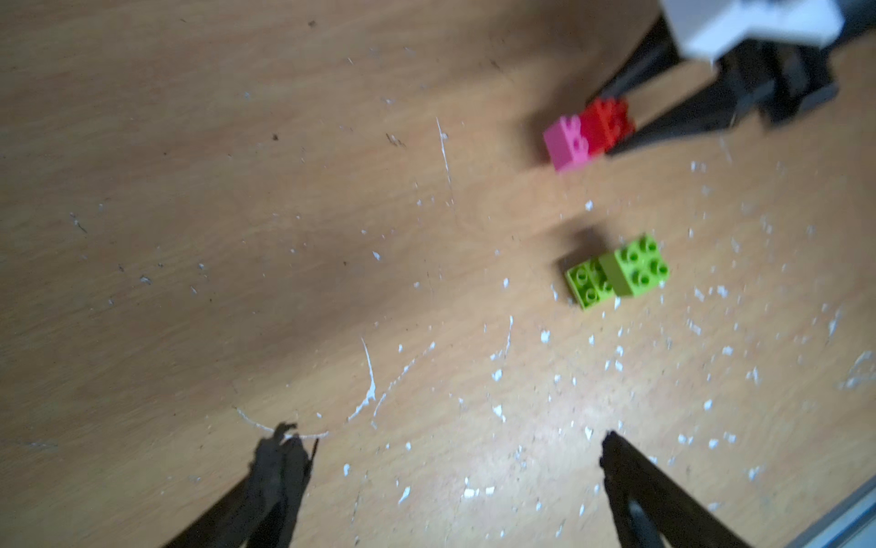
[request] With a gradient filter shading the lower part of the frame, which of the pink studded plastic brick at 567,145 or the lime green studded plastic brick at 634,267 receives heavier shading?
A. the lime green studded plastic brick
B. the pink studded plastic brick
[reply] A
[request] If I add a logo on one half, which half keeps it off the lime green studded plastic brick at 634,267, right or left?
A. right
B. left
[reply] B
